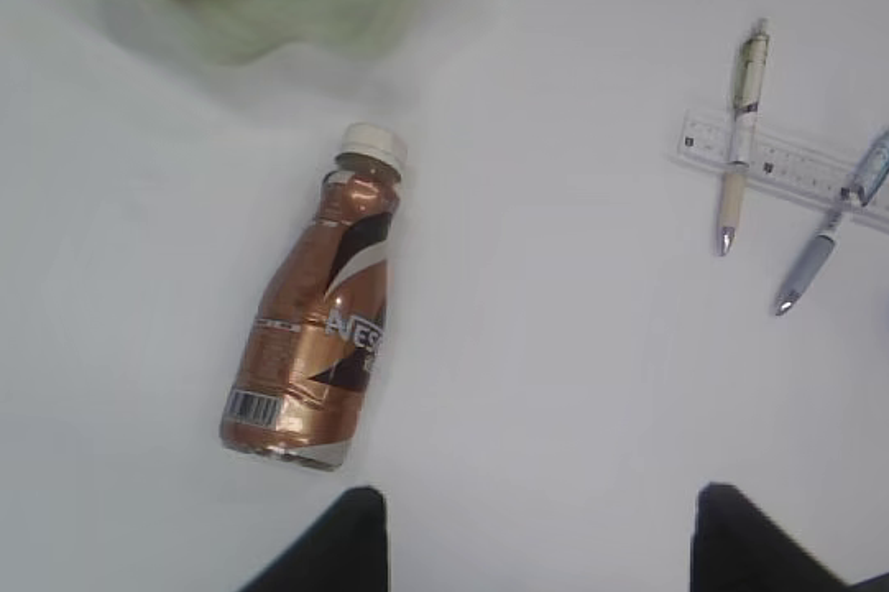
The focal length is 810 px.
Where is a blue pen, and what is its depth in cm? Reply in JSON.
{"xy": [835, 214], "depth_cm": 48.3}
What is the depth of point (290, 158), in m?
0.42
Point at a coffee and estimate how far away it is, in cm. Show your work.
Pixel: (324, 321)
Opposite edges: (279, 457), (370, 136)
Size in pixels = sqrt((370 - 279)^2 + (457 - 136)^2) = 334 px
Real size: about 15.6 cm
Depth = focal length * real size / size in pixels = 810 * 15.6 / 334 = 37.8 cm
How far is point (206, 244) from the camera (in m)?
0.41
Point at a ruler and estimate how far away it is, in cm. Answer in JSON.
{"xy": [802, 171], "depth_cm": 47.8}
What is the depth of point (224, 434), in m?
0.35
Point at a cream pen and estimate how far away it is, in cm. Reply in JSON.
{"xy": [740, 137], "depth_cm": 47.1}
